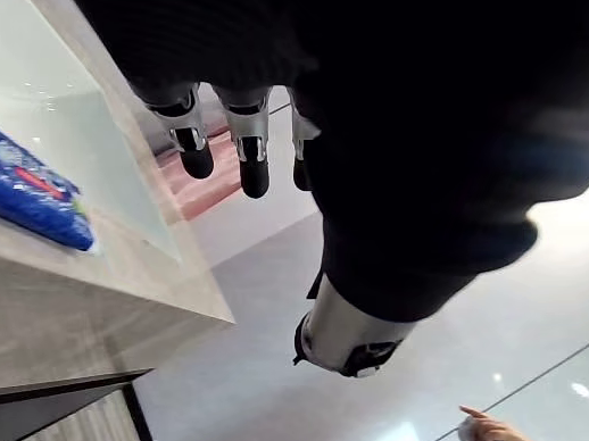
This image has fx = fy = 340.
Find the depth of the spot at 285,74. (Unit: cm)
6 centimetres

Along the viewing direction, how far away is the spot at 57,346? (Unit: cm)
29 centimetres

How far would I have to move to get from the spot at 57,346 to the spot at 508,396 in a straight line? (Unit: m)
1.56 metres

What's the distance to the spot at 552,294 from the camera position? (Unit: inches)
55 inches

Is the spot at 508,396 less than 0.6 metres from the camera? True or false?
false

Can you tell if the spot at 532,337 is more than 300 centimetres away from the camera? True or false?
false

